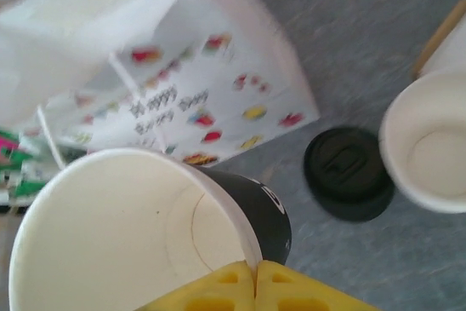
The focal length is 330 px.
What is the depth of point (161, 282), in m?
0.16
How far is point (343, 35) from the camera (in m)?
0.44
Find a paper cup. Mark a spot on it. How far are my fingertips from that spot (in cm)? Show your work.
Where the fingertips would meet: at (259, 278), depth ~ 9.3 cm
Paper cup: at (453, 135), depth ~ 20.9 cm
Ahead = object depth - fingertip depth = 20.9 - 9.3 = 11.6 cm
Right of the fingertips ~ 12.3 cm
Down from the fingertips ~ -4.7 cm
Straight-line distance = sqrt(ahead**2 + right**2 + down**2) = sqrt(11.6**2 + 12.3**2 + (-4.7)**2) = 17.5 cm
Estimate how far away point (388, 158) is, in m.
0.22
